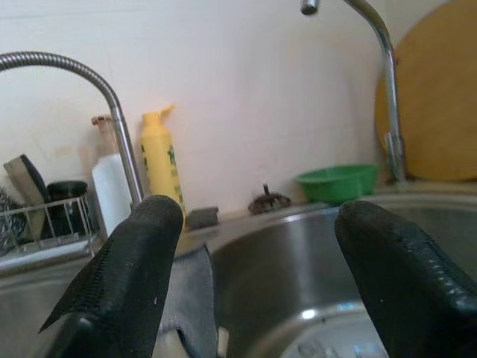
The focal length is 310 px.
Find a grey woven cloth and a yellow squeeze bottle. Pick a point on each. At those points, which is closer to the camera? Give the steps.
Grey woven cloth: at (189, 297), depth: about 31.2 cm
Yellow squeeze bottle: at (161, 154), depth: about 48.2 cm
Compare the depths: 31.2 < 48.2
Answer: grey woven cloth
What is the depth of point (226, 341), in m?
0.349
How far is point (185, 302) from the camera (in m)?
0.300
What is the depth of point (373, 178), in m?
0.514
